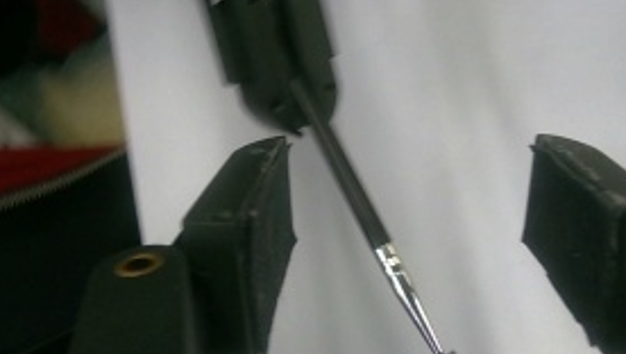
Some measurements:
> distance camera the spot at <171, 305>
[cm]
6.9 cm
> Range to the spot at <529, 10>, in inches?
7.9 in
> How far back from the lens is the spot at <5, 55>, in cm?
42.6 cm
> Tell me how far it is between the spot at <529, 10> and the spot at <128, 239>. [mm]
222 mm
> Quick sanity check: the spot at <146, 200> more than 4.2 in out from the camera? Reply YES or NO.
YES
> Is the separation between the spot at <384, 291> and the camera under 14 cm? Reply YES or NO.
NO
